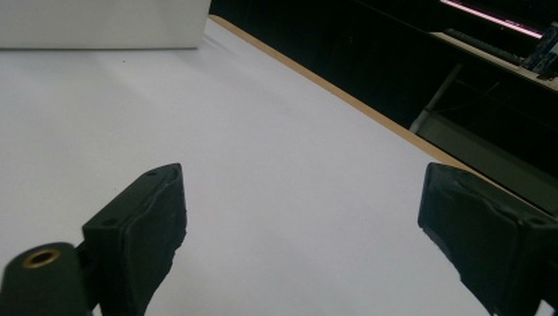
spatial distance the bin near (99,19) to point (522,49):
165.1 cm
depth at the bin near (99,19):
31.9 cm
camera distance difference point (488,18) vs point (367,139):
93.3 cm
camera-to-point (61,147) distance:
21.5 cm
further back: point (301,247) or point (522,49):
point (522,49)
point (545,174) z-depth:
139.0 cm
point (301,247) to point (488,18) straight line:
160.2 cm
